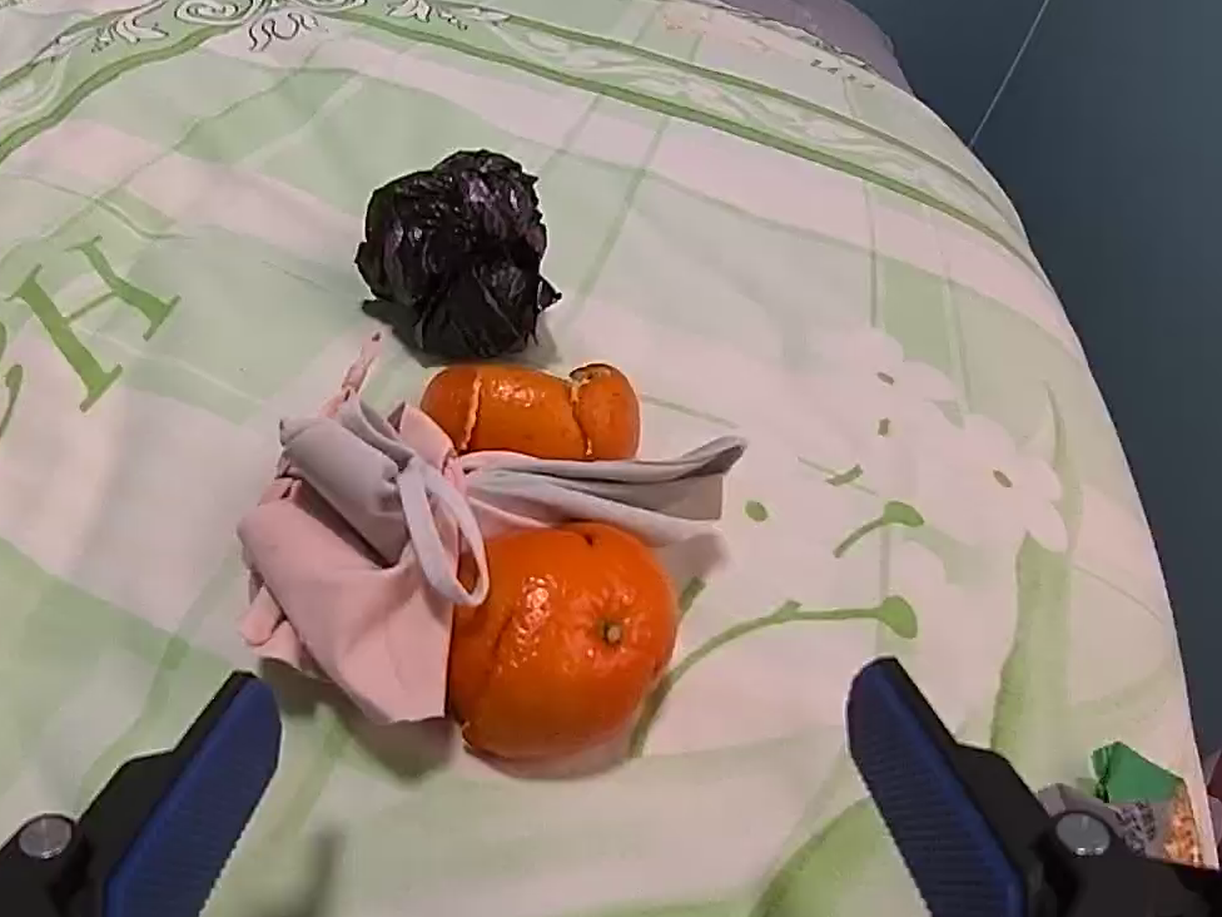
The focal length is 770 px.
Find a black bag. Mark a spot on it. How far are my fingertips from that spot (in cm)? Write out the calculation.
Where the fingertips would meet: pixel (560, 667), depth ≈ 13.1 cm
Black bag: pixel (453, 246), depth ≈ 23.8 cm
Ahead = object depth − fingertip depth = 23.8 − 13.1 = 10.7 cm
Right of the fingertips ≈ -3.4 cm
Down from the fingertips ≈ -10.5 cm
Total distance = √(ahead² + right² + down²) = √(10.7² + (-3.4)² + (-10.5)²) = 15.4 cm
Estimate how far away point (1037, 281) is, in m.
0.416
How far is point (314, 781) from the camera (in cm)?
15.0
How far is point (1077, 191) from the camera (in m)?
1.001
